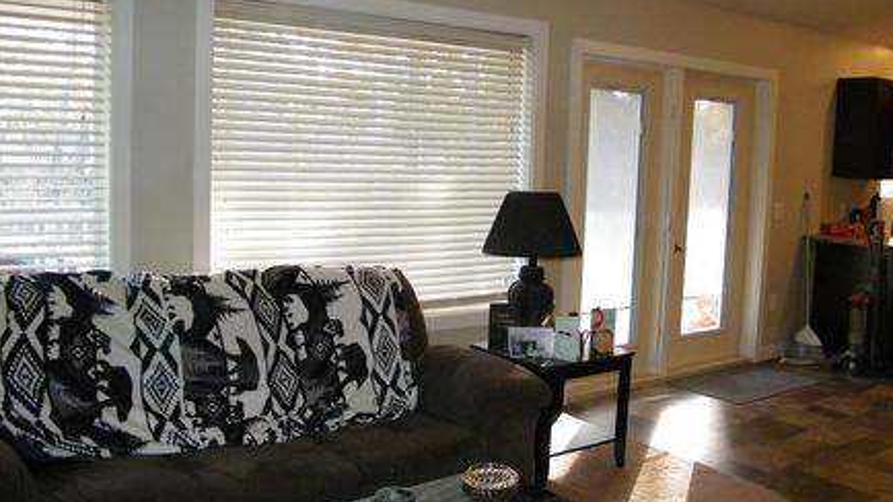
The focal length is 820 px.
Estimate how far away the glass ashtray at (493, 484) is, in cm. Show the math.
Opposite edges: (460, 481), (520, 481)
True span ≈ 16.0 cm
Span in pixels = 520 - 460 = 60 px
Depth = focal length * true span / span in pixels = 820 * 16.0 / 60 = 218.7 cm
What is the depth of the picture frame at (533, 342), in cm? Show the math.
Opposite edges: (507, 341), (554, 342)
True span ≈ 19.7 cm
Span in pixels = sqrt((554 - 507)^2 + (342 - 341)^2) = 47 px
Depth = focal length * true span / span in pixels = 820 * 19.7 / 47 = 343.7 cm
